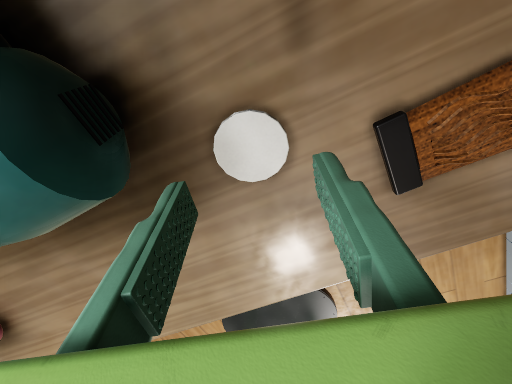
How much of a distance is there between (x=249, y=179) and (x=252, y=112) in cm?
4.8

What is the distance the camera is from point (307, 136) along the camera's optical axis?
7.23 inches

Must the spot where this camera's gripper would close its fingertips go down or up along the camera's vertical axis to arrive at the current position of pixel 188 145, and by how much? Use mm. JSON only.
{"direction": "up", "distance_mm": 26}

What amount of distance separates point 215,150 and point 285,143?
0.157ft

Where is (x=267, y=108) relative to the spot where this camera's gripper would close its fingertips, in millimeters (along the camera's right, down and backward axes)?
(10, -47, -28)

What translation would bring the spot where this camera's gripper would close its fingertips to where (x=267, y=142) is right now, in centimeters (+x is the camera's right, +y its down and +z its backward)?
(1.0, -2.7, -3.5)

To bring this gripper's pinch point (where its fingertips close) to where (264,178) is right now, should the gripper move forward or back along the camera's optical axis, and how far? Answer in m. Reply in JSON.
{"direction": "forward", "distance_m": 0.049}

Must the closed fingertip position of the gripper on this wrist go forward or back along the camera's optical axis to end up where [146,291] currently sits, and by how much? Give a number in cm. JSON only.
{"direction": "back", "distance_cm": 6.0}

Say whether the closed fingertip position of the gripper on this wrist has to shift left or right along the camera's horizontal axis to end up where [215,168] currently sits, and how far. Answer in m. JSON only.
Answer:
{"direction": "left", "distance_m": 0.027}

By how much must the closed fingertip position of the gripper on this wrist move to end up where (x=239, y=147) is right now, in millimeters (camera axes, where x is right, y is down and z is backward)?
(-9, -24, -36)

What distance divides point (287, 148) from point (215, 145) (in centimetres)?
4.9

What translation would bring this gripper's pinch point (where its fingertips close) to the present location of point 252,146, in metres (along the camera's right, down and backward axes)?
(0.000, -0.024, -0.036)

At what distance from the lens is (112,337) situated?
2.86 inches

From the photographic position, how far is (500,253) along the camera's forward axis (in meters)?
1.295

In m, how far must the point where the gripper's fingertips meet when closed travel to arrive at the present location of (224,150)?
0.047

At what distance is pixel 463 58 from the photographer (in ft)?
0.521

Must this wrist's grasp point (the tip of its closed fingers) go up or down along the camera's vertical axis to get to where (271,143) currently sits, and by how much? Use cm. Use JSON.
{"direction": "up", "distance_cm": 2.6}

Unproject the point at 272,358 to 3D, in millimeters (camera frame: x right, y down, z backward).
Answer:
(3, 26, -42)

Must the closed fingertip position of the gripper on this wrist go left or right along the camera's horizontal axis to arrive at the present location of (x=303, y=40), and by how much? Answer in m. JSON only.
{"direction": "right", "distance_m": 0.029}

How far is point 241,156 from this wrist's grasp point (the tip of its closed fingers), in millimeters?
44
